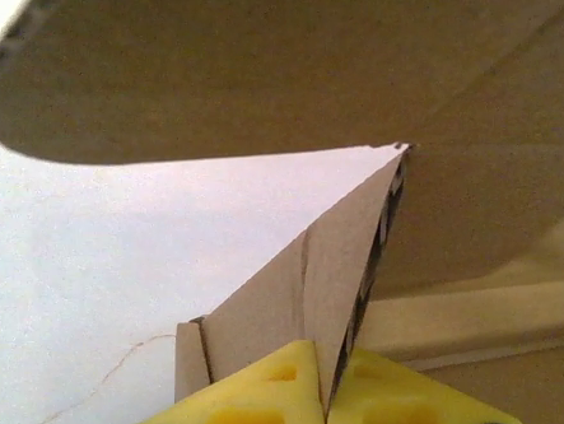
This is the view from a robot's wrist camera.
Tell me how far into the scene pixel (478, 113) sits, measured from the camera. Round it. It's roughly 0.07 m from the lens.
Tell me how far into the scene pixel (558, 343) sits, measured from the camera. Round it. It's roughly 0.26 m from the lens.
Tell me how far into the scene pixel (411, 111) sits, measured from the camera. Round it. It's roughly 0.07 m from the lens.
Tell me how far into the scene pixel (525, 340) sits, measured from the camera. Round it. It's roughly 0.26 m from the lens.
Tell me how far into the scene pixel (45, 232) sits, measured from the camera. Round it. It's roughly 0.31 m from the lens.
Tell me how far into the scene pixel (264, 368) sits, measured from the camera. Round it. It's roughly 0.08 m from the lens.
